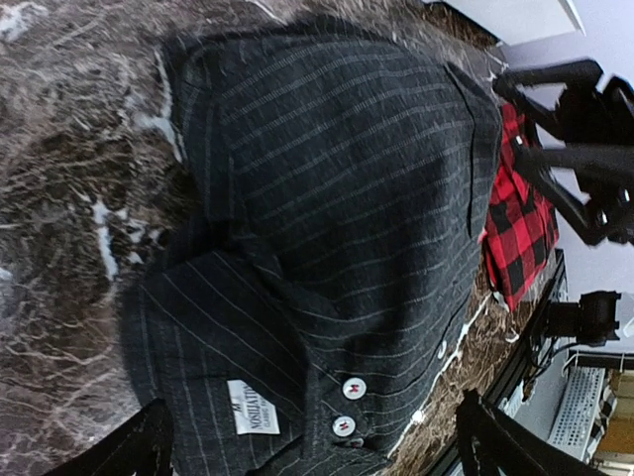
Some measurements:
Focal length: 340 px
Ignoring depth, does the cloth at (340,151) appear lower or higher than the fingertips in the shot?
Higher.

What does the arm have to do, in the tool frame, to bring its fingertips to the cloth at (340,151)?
11 mm right / 64 mm up / 83 mm forward.

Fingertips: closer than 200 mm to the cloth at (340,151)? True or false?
True.

